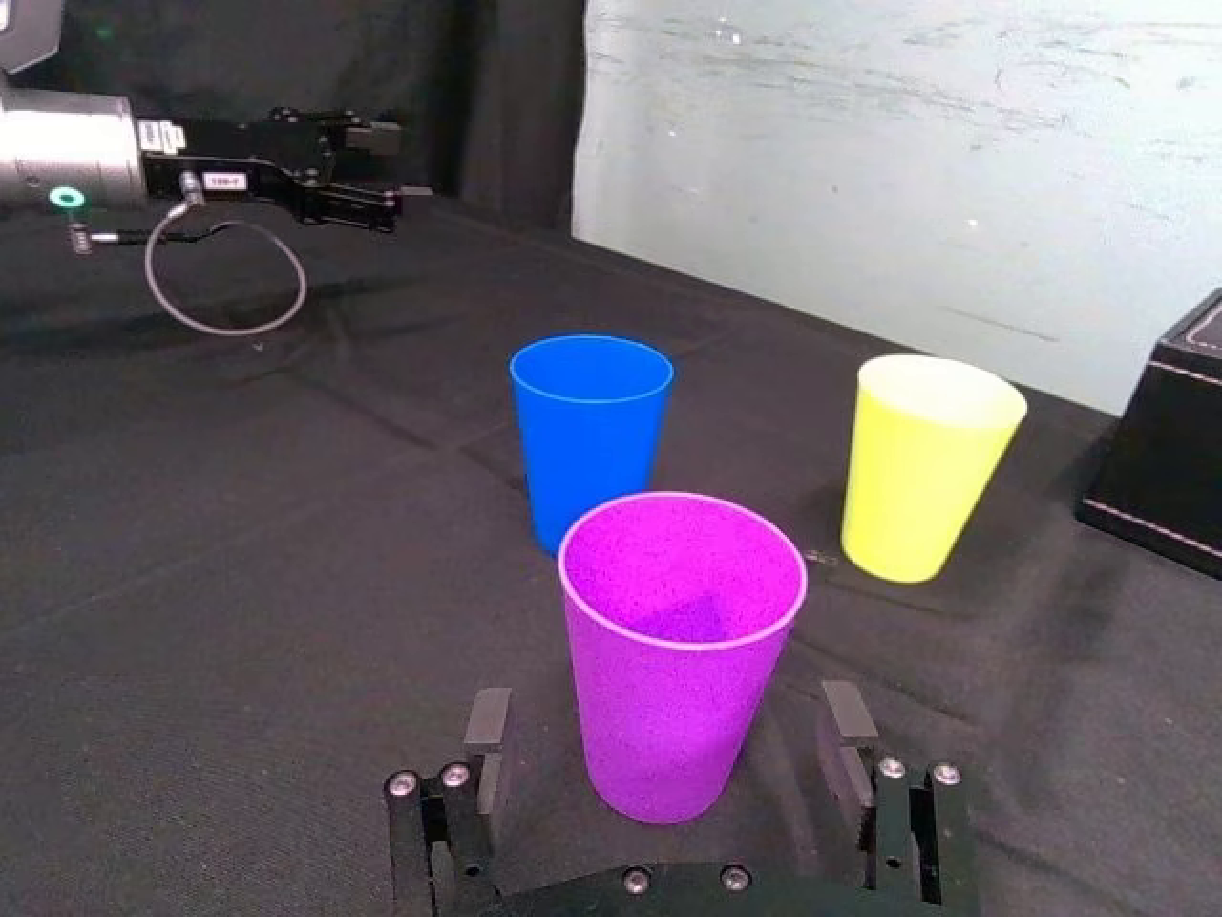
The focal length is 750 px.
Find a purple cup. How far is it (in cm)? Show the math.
Location: (684, 587)
Edges: (593, 782), (713, 497)
Apparent size = √((713 − 593)² + (782 − 497)²) = 309 px
Real size ≈ 9.1 cm
Distance from the camera = focal length × real size / apparent size = 750 × 9.1 / 309 = 22.1 cm
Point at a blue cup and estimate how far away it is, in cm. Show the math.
Location: (587, 453)
Edges: (523, 449), (659, 429)
Apparent size = √((659 − 523)² + (449 − 429)²) = 137 px
Real size ≈ 5.4 cm
Distance from the camera = focal length × real size / apparent size = 750 × 5.4 / 137 = 29.6 cm
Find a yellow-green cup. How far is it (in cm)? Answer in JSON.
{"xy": [936, 425], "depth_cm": 27.1}
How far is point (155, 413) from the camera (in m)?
0.405
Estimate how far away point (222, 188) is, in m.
0.408
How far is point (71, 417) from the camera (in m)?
0.398
